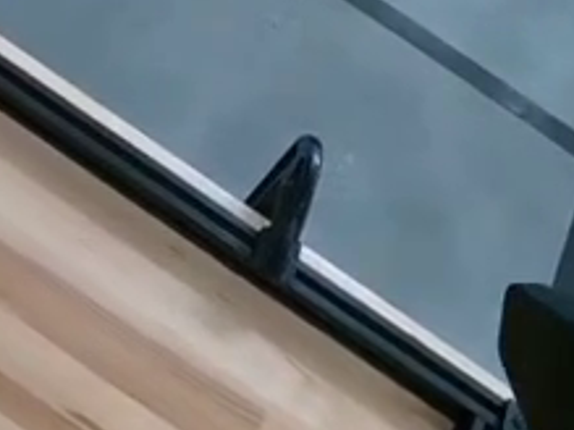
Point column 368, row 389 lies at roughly 0.495 m from the camera.
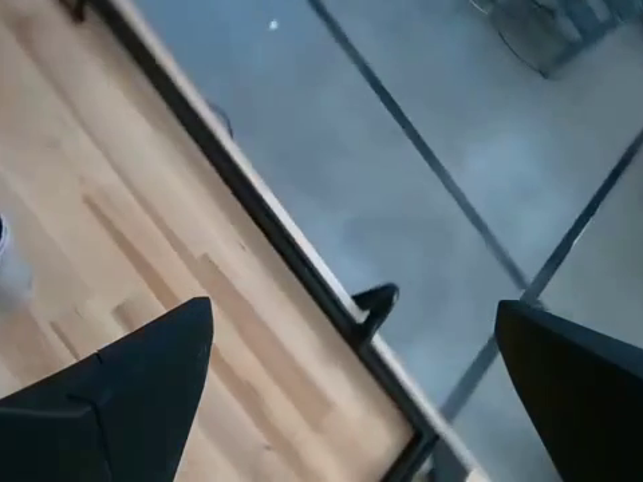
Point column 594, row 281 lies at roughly 2.260 m from the camera.
